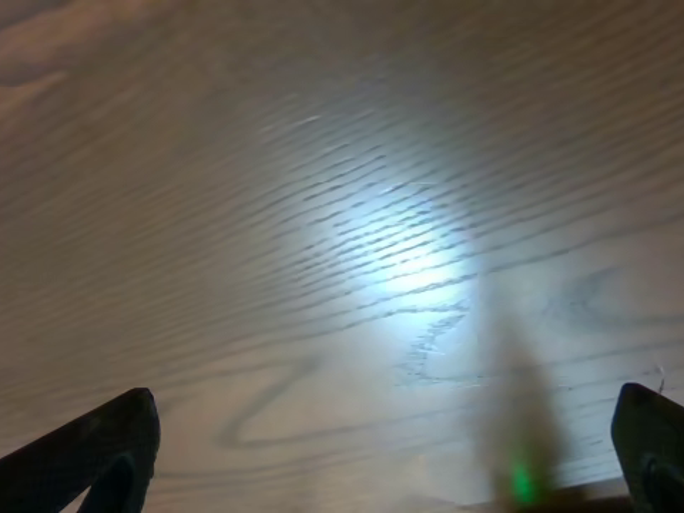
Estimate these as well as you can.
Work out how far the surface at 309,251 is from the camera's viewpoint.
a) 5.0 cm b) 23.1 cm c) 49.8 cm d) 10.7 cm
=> b) 23.1 cm
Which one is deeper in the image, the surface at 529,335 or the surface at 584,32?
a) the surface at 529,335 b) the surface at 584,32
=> a) the surface at 529,335
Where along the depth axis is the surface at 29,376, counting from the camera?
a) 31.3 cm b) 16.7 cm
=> a) 31.3 cm
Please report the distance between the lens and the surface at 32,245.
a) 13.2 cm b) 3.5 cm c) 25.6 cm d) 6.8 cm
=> c) 25.6 cm
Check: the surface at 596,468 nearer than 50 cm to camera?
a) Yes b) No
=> a) Yes
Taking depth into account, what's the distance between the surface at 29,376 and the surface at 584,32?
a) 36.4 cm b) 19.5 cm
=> a) 36.4 cm
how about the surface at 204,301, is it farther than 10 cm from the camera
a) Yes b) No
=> a) Yes
